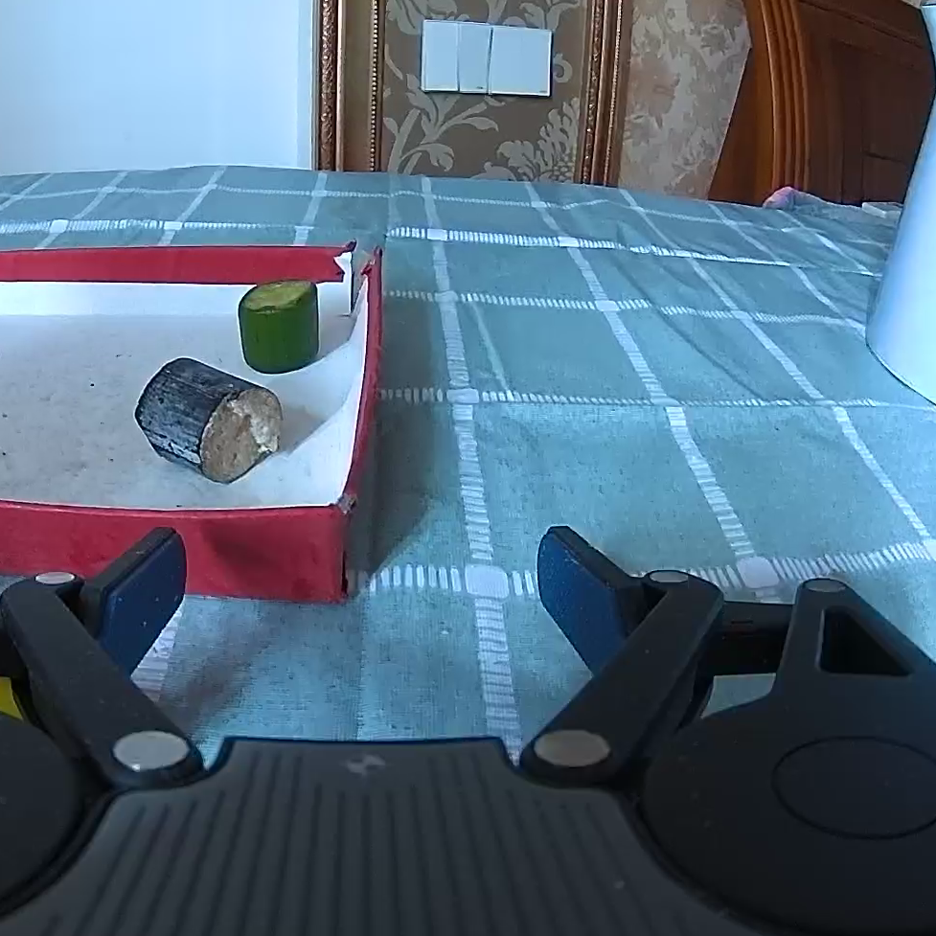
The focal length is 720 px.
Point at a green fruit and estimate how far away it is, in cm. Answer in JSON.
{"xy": [276, 315], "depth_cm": 28.4}
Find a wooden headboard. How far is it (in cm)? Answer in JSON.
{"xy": [835, 95], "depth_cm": 89.1}
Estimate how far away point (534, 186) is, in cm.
60.5
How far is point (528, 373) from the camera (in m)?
0.31
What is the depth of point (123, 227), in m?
0.47
